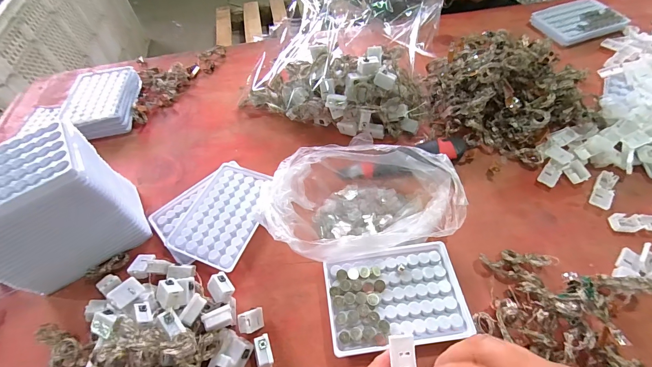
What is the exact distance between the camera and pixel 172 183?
1.465ft

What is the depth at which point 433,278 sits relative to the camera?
1.061ft

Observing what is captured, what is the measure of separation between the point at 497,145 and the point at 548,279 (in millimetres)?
180

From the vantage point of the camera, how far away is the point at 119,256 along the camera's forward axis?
0.37 m

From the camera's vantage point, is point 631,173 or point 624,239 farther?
point 631,173

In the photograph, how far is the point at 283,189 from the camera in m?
0.35

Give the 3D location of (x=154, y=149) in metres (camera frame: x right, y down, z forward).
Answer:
(-0.263, -0.052, 0.488)

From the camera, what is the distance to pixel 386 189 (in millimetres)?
406

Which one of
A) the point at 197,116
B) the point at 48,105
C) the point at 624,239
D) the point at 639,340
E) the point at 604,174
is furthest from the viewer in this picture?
the point at 48,105

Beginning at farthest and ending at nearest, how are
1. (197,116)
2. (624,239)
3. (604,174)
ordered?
(197,116) > (604,174) > (624,239)

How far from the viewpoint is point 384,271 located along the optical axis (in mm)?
330

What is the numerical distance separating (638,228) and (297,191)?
0.38 metres

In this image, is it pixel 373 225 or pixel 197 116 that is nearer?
pixel 373 225

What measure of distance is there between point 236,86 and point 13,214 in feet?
1.17

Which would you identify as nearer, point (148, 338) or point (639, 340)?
point (148, 338)

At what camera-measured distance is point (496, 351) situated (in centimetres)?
20.5

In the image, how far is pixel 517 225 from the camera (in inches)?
14.73

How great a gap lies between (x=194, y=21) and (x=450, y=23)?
167.5 centimetres

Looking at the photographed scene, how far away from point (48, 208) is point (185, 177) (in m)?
0.17

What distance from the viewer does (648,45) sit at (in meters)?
0.51

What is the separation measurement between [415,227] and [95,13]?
1.44 meters

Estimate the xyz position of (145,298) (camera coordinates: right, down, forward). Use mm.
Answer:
(-175, 111, 308)

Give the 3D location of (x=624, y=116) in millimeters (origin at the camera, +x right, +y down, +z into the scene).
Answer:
(393, -89, 419)
